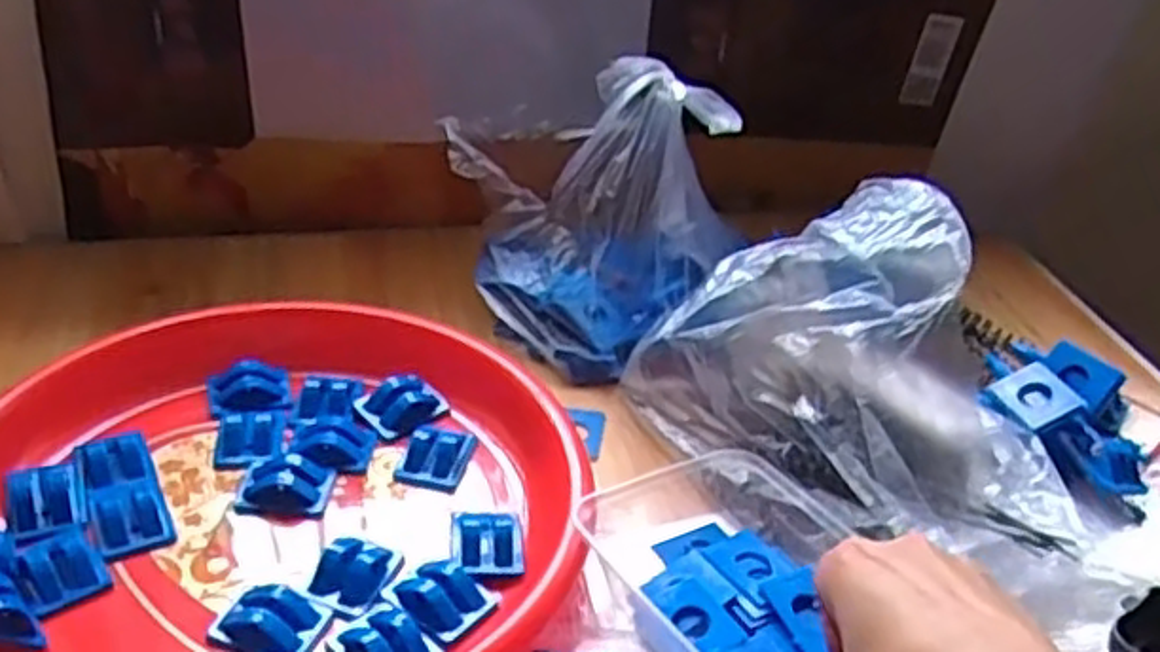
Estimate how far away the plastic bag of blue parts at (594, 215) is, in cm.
66.2
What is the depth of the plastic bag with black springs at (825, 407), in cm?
55.5
